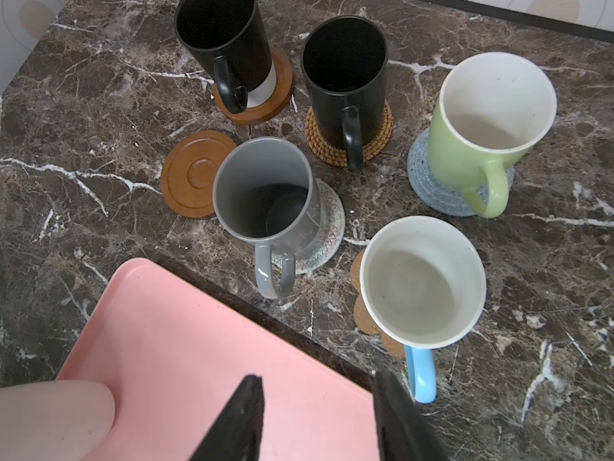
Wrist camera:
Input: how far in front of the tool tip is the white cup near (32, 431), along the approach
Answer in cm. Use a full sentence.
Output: For the fingertips to be even with the white cup near (32, 431), the arm must advance 8.3 centimeters.
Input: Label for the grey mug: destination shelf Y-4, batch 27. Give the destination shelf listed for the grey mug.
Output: Shelf Y-4
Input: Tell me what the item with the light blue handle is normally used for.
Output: It is normally used for holding and drinking beverages.
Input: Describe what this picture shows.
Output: Several mugs in black, grey, green and white sit on coasters on a dark marble-patterned surface, next to a pink tray, with dark gripper fingers at the bottom edge.
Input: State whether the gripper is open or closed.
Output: Open
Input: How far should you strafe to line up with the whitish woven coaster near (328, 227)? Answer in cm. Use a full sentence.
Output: Lining my fingers up with the whitish woven coaster near (328, 227) takes a sideways move of 1.4 centimeters right.
